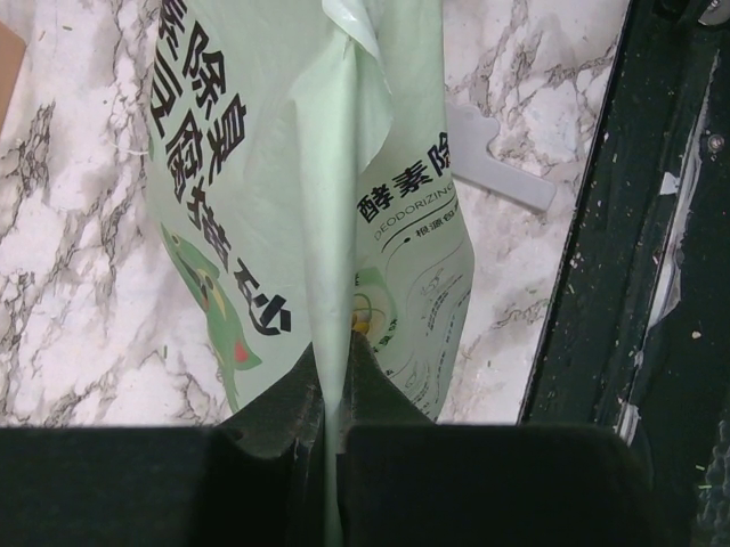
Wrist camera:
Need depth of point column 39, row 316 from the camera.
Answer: Around 340 millimeters.
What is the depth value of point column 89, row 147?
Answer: Around 349 millimeters.
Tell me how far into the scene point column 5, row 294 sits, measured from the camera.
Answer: Around 341 millimeters.
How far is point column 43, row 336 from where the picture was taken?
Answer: Around 339 millimeters.
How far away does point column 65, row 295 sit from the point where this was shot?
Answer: Around 341 millimeters.
